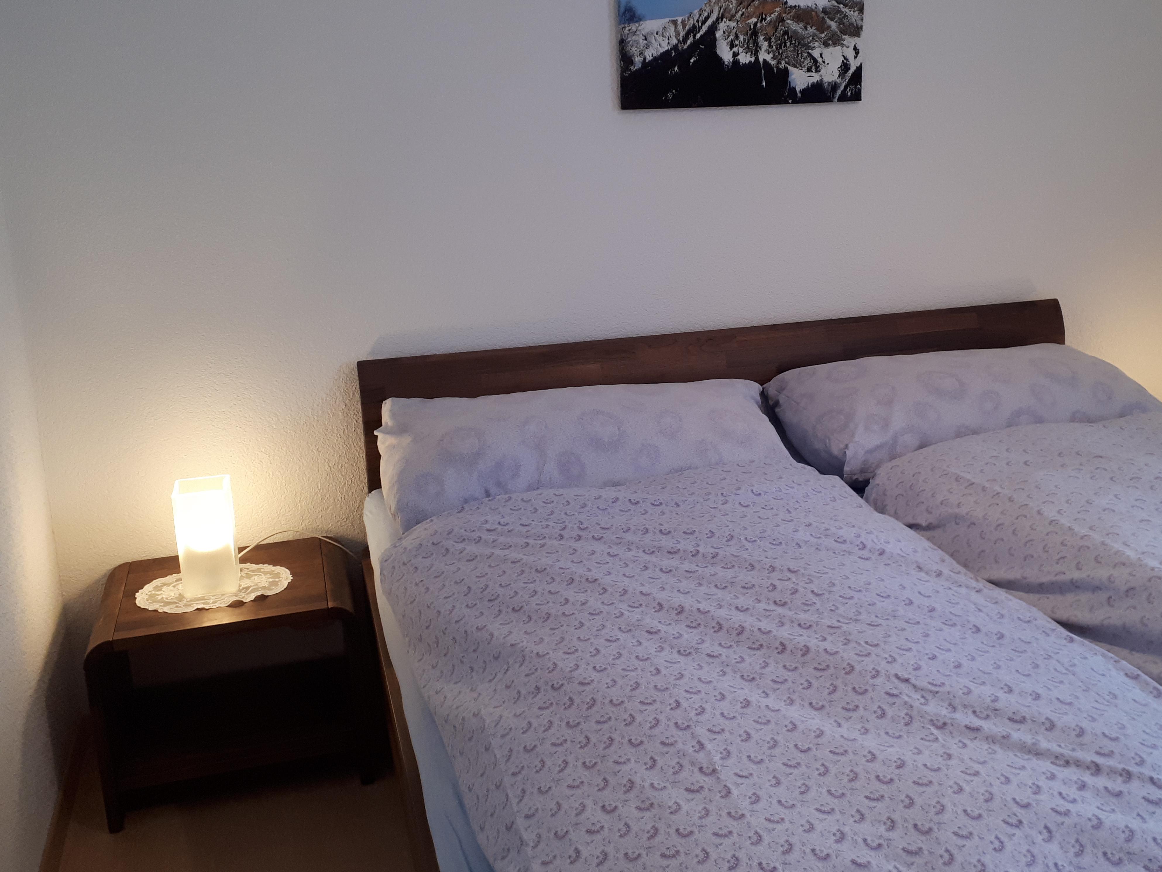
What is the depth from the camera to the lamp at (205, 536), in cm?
210.2
